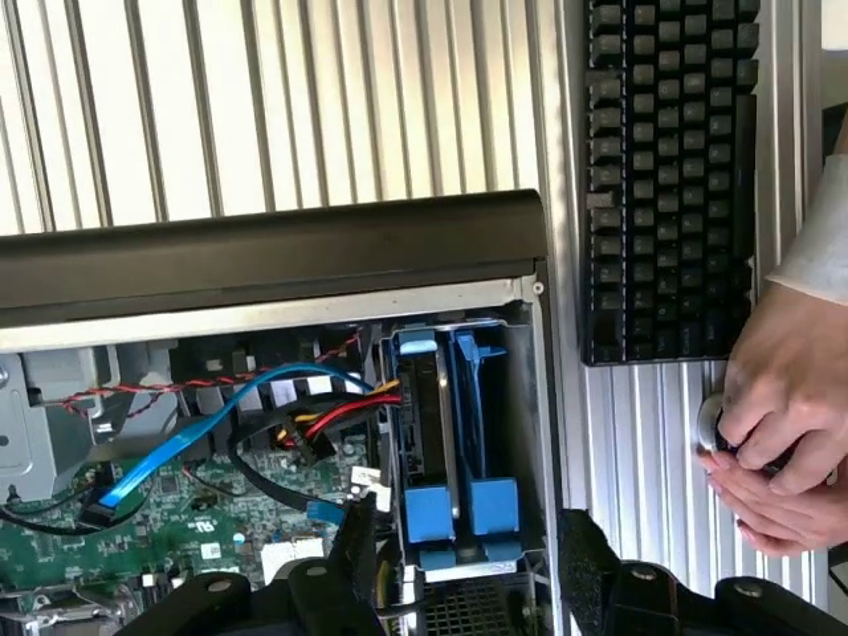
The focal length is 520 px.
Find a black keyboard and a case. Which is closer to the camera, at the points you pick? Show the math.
Black keyboard: pixel (671, 172), depth: about 35.9 cm
Case: pixel (266, 252), depth: about 21.5 cm
Depths: 21.5 < 35.9
Closer: case
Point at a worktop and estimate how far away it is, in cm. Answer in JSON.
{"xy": [266, 93], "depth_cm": 37.1}
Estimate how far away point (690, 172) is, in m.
0.361
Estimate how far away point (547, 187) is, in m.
0.390
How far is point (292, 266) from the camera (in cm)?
21.5
